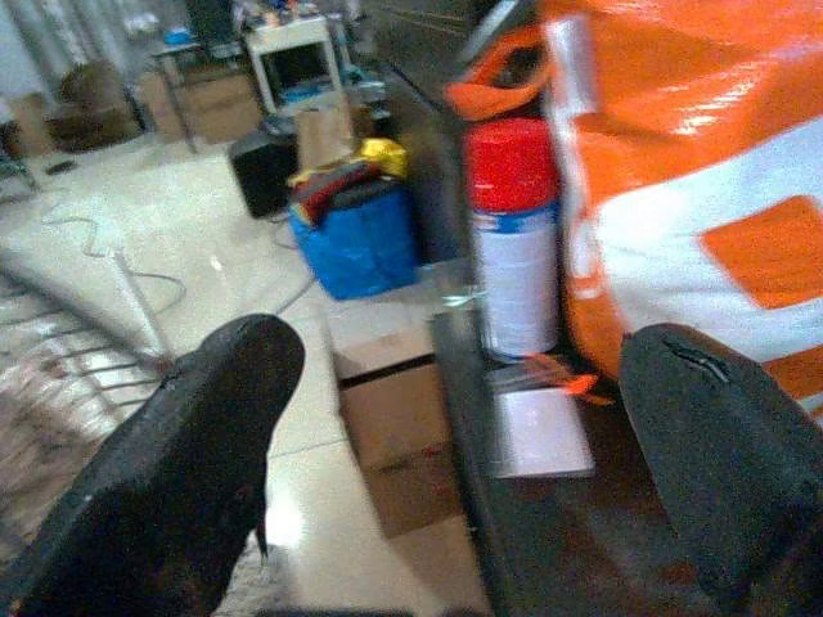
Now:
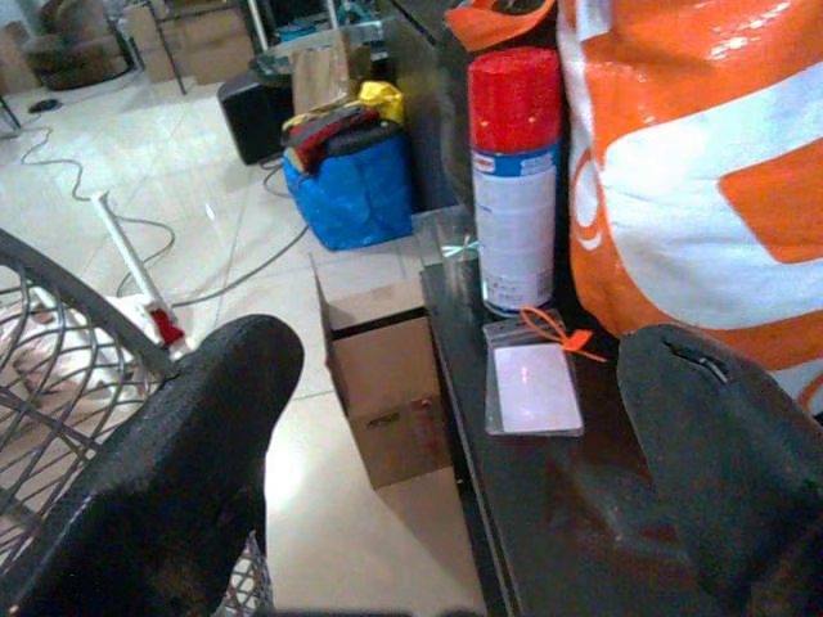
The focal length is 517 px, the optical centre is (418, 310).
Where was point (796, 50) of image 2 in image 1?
[757, 125]
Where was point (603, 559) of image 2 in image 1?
[616, 599]
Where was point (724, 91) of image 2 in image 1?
[698, 160]
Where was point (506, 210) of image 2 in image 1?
[507, 264]
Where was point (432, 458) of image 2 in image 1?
[443, 506]
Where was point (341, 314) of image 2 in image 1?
[349, 363]
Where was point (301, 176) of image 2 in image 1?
[308, 229]
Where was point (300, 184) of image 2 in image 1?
[307, 237]
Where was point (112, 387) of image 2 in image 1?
hidden
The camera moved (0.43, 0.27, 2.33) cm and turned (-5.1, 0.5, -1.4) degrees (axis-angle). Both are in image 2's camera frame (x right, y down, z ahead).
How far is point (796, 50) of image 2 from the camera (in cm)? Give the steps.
Same point in image 1: (757, 125)
Lens distortion: small
Without the rotation = (757, 125) rotated by (5.1, -0.5, 1.4) degrees = (768, 81)
Shift in y = 81 − 50 = 31 px
Pixels from centre = 81 − 310 = -229 px
Depth = (focal length × move down − pixels from centre × move ahead) / shift = (517 × 0.27 − (-229) × 2.33) / 31 = (139.59 − (-533.57)) / 31 = 673.16 / 31 = 21.7 cm
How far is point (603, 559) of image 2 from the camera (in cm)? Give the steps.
Same point in image 1: (616, 599)
Lens distortion: small
Without the rotation = (616, 599) rotated by (5.1, -0.5, 1.4) degrees = (596, 545)
Shift in y = 545 − 559 = -14 px
Pixels from centre = 545 − 310 = 235 px
Depth = (focal length × move down − pixels from centre × move ahead) / shift = (517 × 0.27 − 235 × 2.33) / (-14) = (139.59 − 547.55) / (-14) = -407.96 / (-14) = 29.1 cm
